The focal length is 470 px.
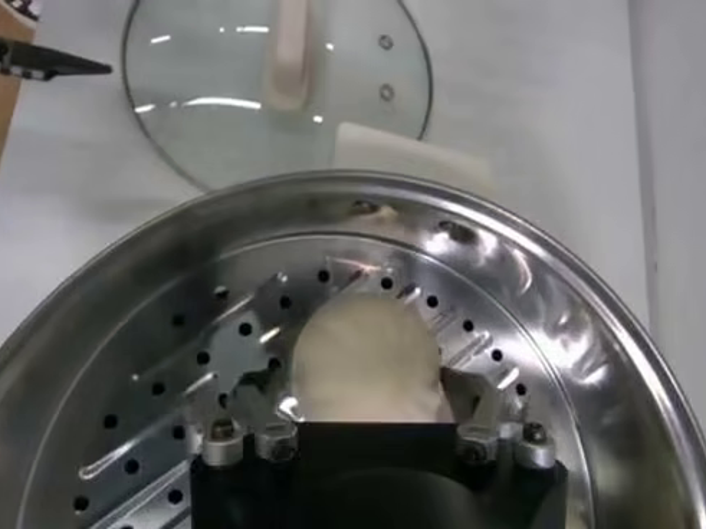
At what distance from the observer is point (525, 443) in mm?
147

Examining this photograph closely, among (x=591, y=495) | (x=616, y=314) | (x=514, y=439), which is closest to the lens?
(x=514, y=439)

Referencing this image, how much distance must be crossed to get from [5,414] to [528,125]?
1.577 ft

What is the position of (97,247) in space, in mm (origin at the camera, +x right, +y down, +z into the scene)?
(-204, -13, 369)

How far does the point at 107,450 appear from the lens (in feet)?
0.75

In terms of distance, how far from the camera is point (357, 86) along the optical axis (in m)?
0.45

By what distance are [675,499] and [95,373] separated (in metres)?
0.26

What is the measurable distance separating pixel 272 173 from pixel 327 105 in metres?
0.09

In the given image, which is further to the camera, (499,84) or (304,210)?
(499,84)

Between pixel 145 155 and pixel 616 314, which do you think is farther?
pixel 145 155

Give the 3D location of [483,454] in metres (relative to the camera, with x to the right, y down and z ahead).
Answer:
(0.040, 0.059, 0.146)

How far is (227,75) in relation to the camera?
16.64 inches

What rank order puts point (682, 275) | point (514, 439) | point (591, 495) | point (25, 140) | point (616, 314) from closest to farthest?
1. point (514, 439)
2. point (616, 314)
3. point (591, 495)
4. point (25, 140)
5. point (682, 275)

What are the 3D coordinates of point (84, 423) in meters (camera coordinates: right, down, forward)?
(-0.131, 0.077, 0.223)

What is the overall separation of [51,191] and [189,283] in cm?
22.0

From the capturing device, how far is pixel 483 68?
48.5 cm

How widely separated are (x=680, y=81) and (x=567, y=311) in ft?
1.29

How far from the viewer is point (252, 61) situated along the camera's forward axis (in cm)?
43.1

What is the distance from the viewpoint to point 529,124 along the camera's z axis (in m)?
0.48

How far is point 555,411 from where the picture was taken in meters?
0.26

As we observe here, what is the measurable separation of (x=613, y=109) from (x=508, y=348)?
38.3cm

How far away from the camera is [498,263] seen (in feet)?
0.81

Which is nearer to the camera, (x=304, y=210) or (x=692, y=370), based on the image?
(x=304, y=210)
